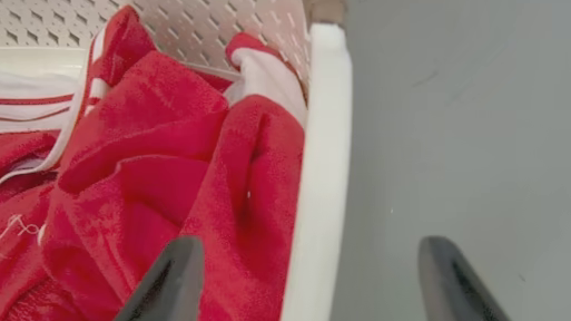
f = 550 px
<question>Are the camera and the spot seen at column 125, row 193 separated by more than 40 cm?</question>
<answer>Nope</answer>
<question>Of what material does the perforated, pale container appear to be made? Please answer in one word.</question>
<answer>Plastic</answer>
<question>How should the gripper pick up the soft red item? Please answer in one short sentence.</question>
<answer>Pinch a raised fold of the cloth and lift it slowly, so that it does not snag on the container.</answer>
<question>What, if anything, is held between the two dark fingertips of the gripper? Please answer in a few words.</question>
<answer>Nothing is clearly held.</answer>
